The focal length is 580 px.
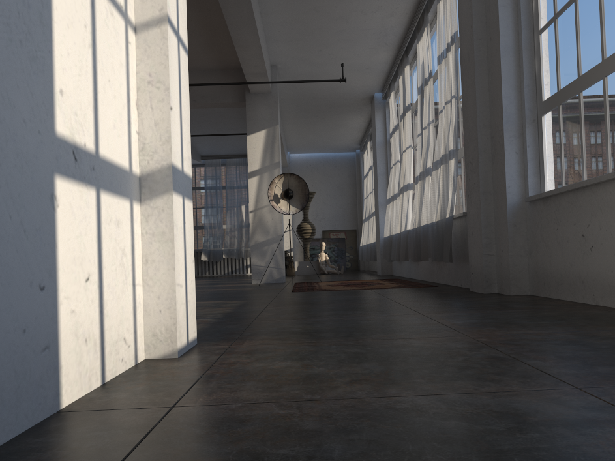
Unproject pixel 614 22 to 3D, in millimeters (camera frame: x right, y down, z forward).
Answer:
(2034, -1378, 3794)

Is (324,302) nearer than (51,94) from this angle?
No

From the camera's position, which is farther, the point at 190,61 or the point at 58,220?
the point at 190,61

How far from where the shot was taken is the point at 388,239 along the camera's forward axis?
11.8m

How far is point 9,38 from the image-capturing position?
4.60 ft

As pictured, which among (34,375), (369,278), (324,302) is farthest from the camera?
(369,278)

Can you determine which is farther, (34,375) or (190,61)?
(190,61)

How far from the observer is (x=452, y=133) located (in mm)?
6711

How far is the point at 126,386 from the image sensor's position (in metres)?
1.85

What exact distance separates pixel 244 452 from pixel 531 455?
1.81ft

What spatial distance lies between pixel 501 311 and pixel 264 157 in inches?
292

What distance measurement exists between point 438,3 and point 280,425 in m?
7.25

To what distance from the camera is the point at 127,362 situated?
7.07 feet

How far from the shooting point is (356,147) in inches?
731

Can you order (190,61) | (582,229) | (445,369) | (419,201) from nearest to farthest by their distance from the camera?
(445,369) < (582,229) < (419,201) < (190,61)

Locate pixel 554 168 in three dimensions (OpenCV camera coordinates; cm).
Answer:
(207, -52, 478)

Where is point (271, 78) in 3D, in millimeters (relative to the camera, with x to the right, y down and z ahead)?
(-653, -2771, 10666)

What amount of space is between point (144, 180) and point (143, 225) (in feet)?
0.61

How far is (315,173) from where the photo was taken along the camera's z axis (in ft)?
64.1

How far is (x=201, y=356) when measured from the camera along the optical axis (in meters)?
2.37

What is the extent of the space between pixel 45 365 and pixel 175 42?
1599 mm

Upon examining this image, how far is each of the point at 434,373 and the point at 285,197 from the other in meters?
8.27

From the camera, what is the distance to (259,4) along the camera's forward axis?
8.17 m
